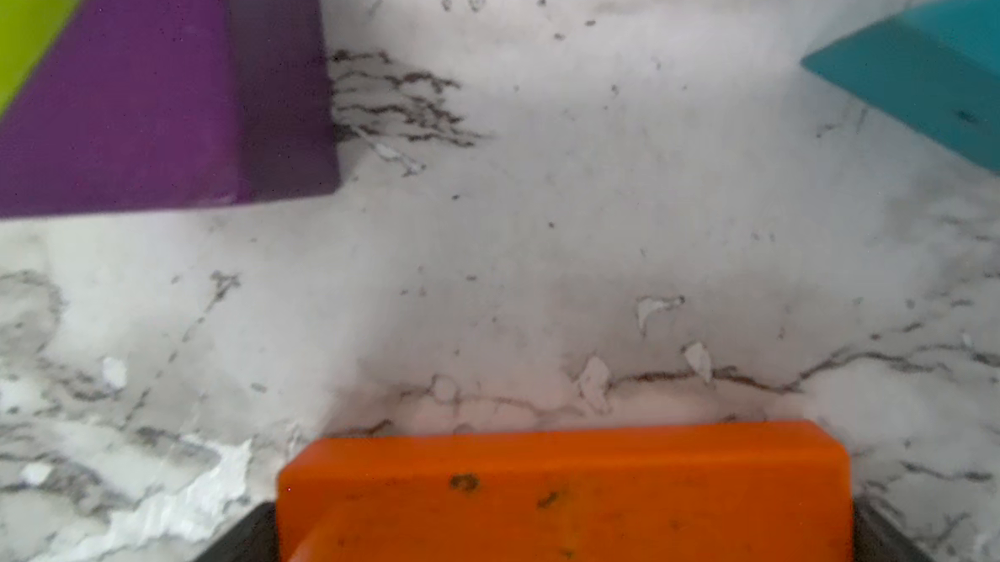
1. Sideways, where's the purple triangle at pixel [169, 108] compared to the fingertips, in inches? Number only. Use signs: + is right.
-2.0
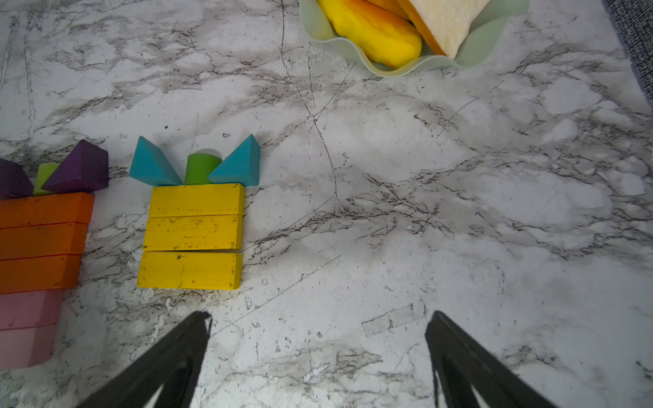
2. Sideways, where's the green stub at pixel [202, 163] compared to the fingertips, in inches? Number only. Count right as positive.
-4.8
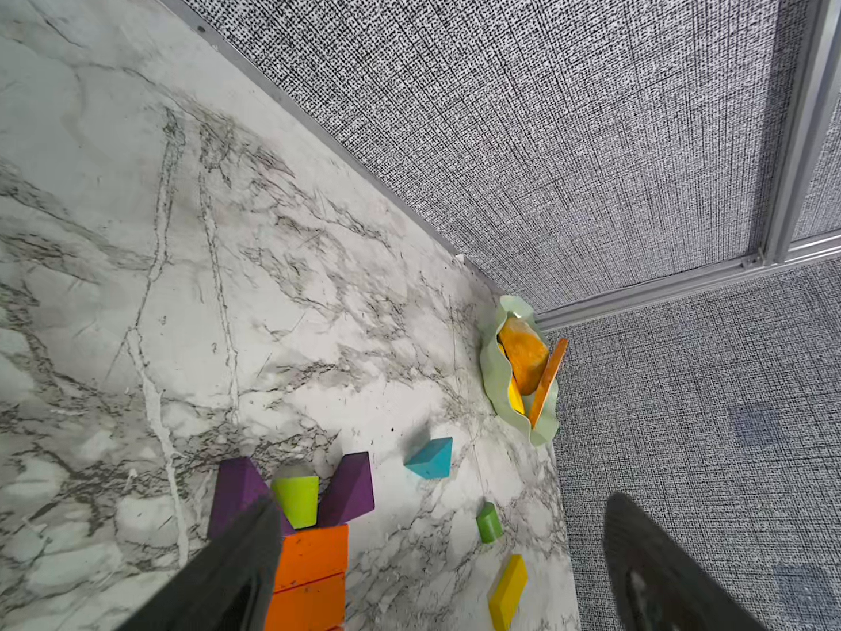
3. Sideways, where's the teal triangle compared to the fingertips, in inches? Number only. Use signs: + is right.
-0.2
